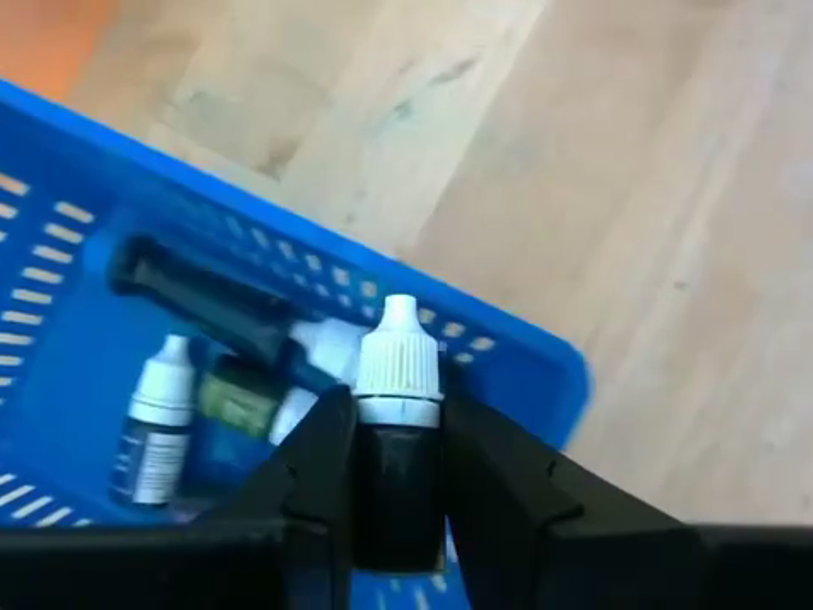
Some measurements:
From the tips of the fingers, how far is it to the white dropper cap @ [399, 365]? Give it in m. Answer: 0.016 m
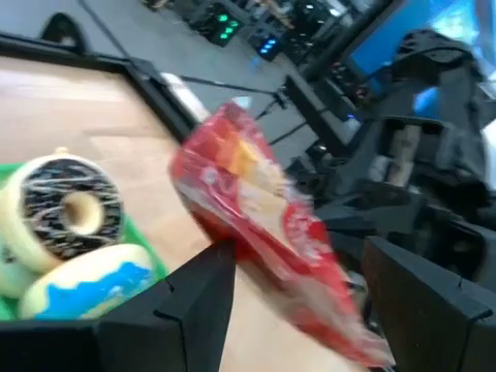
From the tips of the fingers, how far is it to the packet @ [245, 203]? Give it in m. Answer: 0.025 m
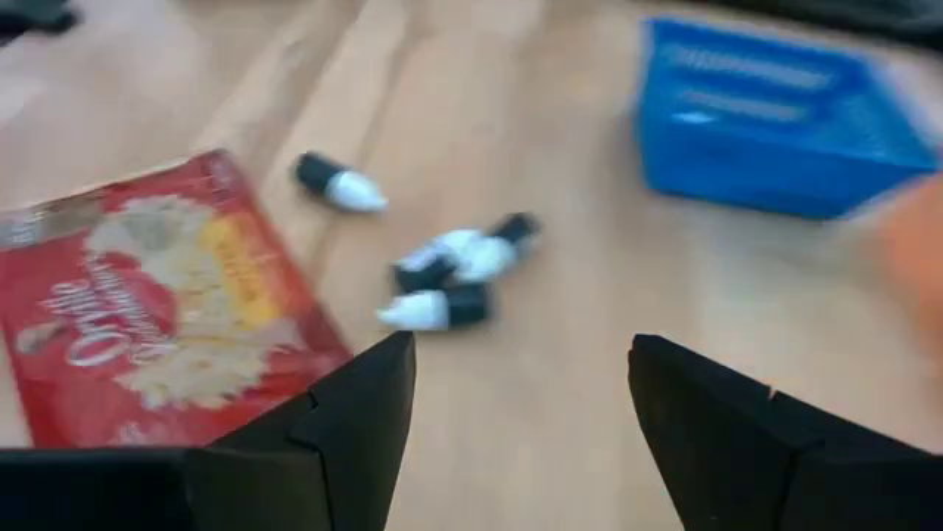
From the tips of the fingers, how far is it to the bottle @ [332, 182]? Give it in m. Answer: 0.163 m
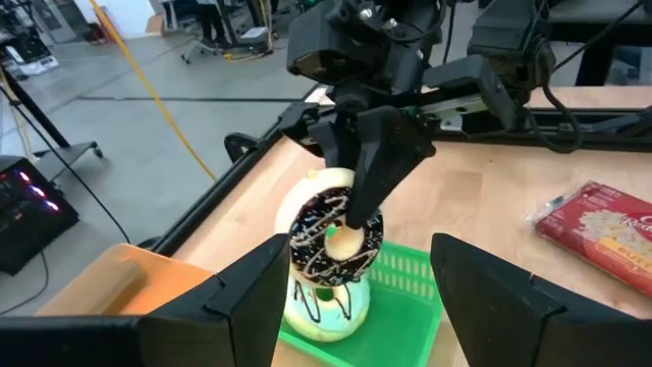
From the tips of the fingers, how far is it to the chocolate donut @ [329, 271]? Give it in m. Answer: 0.113 m
